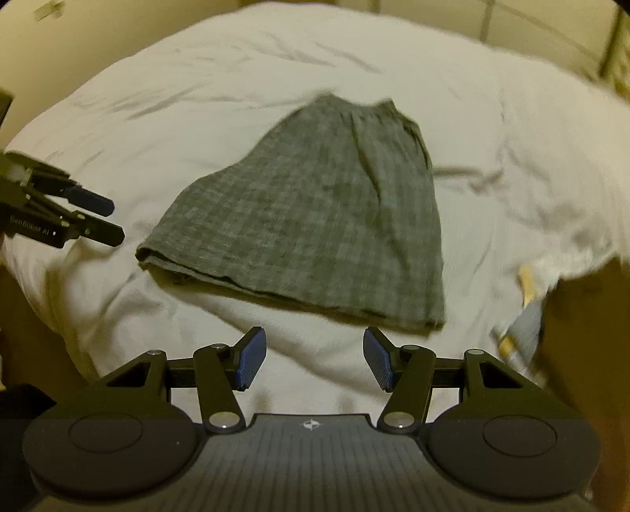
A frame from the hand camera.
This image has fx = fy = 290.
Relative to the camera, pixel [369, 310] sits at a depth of 0.219 m.
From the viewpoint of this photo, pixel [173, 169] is 0.319 m away.
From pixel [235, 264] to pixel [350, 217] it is 0.110 m.
